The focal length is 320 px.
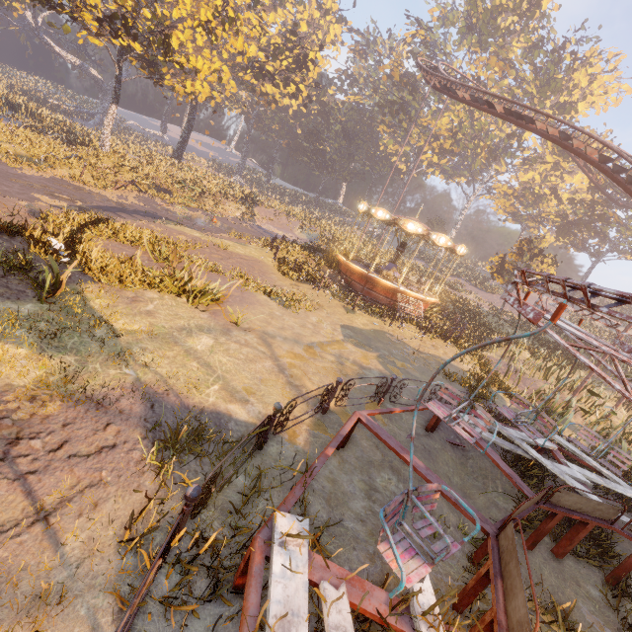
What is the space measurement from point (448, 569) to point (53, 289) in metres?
9.21

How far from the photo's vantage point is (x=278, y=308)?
1175 cm

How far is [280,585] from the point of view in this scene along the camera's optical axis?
9.12ft

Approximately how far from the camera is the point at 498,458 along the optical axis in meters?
6.50

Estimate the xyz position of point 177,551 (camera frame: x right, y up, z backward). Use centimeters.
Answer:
(-138, -234, -314)

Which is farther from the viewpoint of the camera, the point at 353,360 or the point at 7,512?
the point at 353,360

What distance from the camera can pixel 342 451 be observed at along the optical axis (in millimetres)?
6195

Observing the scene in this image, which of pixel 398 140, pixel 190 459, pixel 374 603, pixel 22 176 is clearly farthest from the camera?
pixel 398 140

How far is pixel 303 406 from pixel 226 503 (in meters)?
3.07

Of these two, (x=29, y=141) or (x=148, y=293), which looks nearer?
(x=148, y=293)

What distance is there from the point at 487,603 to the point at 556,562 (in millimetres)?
2884

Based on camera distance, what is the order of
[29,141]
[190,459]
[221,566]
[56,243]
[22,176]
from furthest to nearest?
[29,141], [22,176], [56,243], [190,459], [221,566]

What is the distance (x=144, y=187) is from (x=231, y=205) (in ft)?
24.4

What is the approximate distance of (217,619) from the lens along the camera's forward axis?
9.05ft

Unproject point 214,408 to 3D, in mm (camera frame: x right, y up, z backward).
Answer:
(-1842, -1680, -5750)

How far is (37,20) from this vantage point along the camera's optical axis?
49156 millimetres

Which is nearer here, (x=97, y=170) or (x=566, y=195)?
(x=97, y=170)

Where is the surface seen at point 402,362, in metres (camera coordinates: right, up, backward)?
(3.25, -1.76, -11.88)

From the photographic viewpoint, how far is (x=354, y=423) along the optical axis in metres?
5.61

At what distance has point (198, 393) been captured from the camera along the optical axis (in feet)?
19.2

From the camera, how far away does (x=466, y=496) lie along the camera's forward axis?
7039 mm

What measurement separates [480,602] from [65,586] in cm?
527

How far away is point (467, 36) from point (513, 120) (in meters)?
40.4
